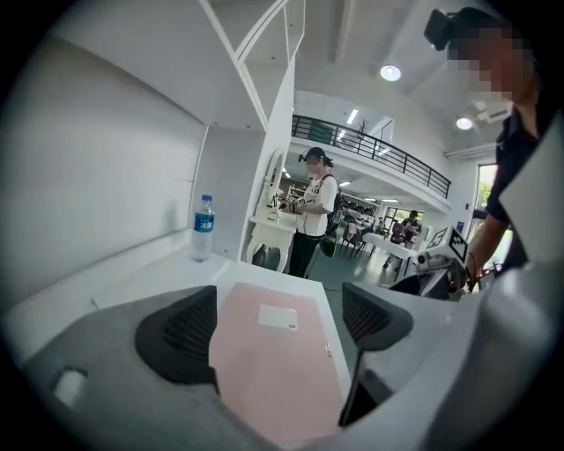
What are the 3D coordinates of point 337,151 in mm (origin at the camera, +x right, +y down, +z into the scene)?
(1714, -2198, 3636)

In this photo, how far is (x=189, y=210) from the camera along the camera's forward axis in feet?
1.61

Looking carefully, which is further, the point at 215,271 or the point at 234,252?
the point at 234,252

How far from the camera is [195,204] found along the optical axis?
1.595 ft

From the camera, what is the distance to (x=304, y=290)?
44.5cm

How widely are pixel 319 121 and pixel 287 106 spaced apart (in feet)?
10.38

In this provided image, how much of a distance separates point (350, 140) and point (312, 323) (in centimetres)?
498.8

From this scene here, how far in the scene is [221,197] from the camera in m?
0.47

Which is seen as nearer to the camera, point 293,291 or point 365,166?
point 293,291

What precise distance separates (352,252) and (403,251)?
49.91 inches

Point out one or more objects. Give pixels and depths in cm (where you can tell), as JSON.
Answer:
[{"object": "water bottle", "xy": [204, 228]}, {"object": "person", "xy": [313, 220], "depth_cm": 121.0}]

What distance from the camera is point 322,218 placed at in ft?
3.91

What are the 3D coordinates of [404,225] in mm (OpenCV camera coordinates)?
(2759, 79, 2344)

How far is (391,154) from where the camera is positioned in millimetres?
3514

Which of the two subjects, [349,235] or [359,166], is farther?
[359,166]

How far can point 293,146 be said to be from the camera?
3802 millimetres

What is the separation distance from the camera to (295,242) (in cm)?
137.7

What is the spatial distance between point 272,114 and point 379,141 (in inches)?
202.87
